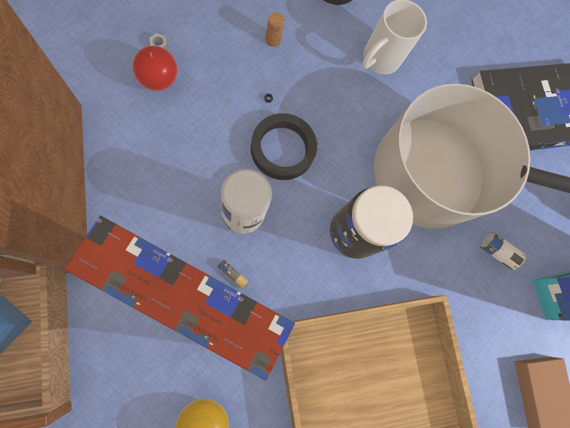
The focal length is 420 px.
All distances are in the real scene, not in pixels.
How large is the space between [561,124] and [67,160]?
0.799 meters

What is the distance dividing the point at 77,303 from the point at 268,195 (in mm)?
318

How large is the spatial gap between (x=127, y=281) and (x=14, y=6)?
1.942ft

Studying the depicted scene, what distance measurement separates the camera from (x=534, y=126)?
73.5cm

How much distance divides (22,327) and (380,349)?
498mm

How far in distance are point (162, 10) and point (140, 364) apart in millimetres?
570

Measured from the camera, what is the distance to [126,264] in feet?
1.207

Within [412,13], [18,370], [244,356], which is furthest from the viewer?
[412,13]

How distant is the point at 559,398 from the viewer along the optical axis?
0.634 meters

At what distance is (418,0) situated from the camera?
0.795 m

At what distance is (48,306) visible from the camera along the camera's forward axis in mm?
524

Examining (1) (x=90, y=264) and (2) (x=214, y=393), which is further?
(2) (x=214, y=393)

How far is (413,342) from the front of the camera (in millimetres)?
651

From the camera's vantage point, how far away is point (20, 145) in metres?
0.437

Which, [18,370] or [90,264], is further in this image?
[18,370]

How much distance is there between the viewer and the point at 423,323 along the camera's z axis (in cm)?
65.9

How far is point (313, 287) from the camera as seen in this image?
0.652 metres

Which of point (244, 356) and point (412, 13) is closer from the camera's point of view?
point (244, 356)

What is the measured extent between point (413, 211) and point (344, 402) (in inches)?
11.82

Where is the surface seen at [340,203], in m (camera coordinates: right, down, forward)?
(0.090, -0.017, 0.687)

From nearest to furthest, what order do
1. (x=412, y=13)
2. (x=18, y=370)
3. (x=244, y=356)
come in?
(x=244, y=356)
(x=18, y=370)
(x=412, y=13)

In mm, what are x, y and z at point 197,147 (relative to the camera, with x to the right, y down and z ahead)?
(-139, -106, 677)

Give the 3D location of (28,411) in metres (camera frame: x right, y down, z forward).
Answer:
(-0.298, 0.230, 0.494)
